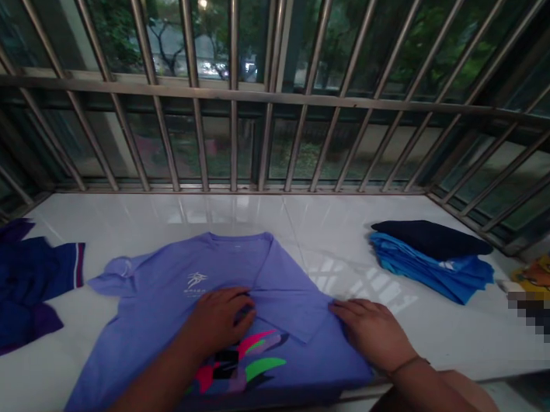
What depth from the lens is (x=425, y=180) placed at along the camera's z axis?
1.045m

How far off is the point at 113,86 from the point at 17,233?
56.8cm

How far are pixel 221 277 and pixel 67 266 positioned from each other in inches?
14.05

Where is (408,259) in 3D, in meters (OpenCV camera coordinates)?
(0.337, 0.177, 0.618)

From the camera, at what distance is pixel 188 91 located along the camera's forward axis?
0.594 meters

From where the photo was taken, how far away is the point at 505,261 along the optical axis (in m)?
0.723

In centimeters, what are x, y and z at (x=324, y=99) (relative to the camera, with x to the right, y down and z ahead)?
(13.8, -38.6, 65.5)

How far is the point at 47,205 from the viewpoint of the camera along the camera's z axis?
0.790 m

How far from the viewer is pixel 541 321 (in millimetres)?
620

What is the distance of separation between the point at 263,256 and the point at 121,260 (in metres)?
0.338

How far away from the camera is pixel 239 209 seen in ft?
3.314

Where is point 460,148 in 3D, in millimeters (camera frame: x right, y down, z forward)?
(702, -289, 915)

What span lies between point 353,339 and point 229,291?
25.5 centimetres

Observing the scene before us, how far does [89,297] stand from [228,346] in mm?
318

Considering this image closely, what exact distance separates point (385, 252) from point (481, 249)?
23.0cm

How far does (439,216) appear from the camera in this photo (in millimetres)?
935

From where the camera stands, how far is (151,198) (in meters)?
0.892

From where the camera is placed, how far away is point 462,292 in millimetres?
558

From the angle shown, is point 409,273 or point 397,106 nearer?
point 409,273
